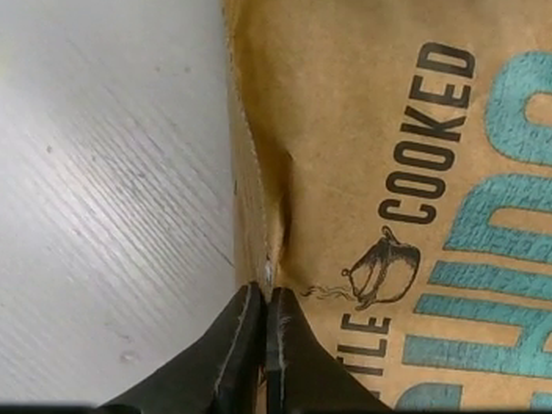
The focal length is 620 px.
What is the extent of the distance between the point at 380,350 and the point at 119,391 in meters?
0.111

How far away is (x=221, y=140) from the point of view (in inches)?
8.86

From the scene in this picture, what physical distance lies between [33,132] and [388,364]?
0.483ft

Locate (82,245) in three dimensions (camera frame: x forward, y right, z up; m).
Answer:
(0.230, -0.072, -0.014)

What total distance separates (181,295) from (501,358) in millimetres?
117

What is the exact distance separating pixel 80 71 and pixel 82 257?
0.223 ft

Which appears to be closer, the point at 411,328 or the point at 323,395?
the point at 323,395

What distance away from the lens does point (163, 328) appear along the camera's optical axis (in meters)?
0.237

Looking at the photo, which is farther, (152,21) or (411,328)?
(152,21)

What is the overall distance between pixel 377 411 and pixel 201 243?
0.201 metres

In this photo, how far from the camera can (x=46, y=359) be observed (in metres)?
0.238

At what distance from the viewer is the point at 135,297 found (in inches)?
9.24

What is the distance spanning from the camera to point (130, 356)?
0.239 m

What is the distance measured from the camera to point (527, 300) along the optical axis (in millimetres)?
190

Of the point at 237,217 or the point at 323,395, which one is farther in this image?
the point at 237,217

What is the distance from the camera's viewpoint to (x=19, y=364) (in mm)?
238

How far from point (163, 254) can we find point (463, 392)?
0.117 metres

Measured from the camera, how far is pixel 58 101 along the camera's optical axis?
0.724ft

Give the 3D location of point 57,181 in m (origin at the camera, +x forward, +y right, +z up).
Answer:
(0.226, -0.080, 0.009)

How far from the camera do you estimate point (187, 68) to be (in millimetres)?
220

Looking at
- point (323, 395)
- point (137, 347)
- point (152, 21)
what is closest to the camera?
point (323, 395)

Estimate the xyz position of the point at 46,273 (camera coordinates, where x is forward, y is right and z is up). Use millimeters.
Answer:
(232, -86, -25)

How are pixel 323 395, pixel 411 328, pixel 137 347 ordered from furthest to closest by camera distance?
pixel 137 347 > pixel 411 328 > pixel 323 395
